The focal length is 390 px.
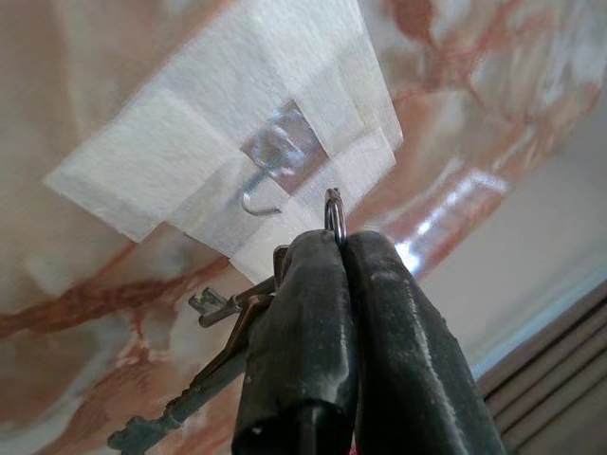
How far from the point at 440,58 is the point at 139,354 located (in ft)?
0.62

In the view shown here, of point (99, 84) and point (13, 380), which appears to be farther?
point (13, 380)

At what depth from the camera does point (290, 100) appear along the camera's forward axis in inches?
5.23

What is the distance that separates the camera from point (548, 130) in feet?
1.01

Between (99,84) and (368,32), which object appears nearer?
(99,84)

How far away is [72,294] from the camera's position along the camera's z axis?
130 mm

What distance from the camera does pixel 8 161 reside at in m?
0.10

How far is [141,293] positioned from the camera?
14.8 cm

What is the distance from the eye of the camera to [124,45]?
0.311ft

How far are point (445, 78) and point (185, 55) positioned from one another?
128mm

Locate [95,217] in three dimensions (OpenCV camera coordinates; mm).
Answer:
(-65, 1, 117)

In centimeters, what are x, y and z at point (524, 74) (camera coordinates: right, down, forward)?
(13.1, -8.4, 22.9)

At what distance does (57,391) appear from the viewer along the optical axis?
156 mm

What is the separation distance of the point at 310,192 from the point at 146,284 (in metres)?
0.08

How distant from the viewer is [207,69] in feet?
0.36

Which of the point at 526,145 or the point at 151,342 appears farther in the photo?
the point at 526,145

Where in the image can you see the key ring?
(332,209)

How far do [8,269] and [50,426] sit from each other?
3.84 inches
